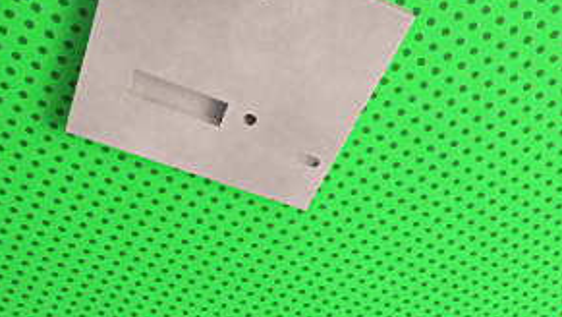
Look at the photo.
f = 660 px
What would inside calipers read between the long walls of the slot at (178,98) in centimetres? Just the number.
1.4
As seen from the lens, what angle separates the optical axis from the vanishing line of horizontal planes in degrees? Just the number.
56
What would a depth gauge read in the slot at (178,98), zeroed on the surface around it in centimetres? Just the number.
0.6
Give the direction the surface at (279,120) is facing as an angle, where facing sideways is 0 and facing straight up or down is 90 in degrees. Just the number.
90
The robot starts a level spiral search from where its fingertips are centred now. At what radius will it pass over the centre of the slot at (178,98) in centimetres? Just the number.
6.6
